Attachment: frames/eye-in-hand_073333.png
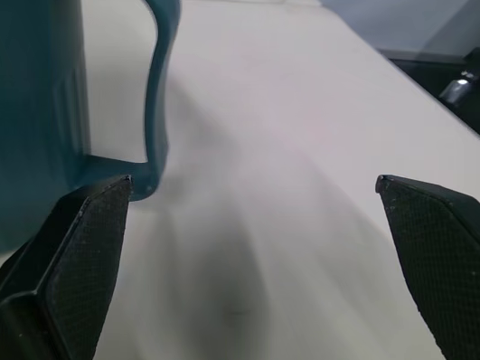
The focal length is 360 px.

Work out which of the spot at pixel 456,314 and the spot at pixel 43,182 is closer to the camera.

The spot at pixel 456,314, by the look of it.

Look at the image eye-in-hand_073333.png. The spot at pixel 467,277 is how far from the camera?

6.9 cm, roughly.

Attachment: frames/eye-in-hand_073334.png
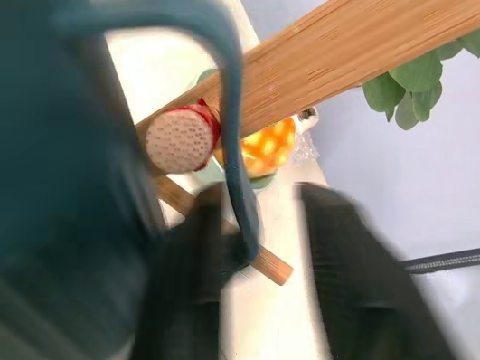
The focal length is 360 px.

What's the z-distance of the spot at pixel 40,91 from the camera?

6.7 cm, roughly.

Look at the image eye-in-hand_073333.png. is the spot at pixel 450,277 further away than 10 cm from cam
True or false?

False.

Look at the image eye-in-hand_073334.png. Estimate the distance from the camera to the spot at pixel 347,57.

The camera is 10.0 cm from the spot at pixel 347,57.

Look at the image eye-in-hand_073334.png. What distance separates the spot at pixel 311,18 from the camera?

The spot at pixel 311,18 sits about 9.7 cm away.

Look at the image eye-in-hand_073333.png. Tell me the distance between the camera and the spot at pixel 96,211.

About 7.3 cm.

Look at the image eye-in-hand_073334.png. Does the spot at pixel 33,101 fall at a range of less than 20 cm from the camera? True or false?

True.

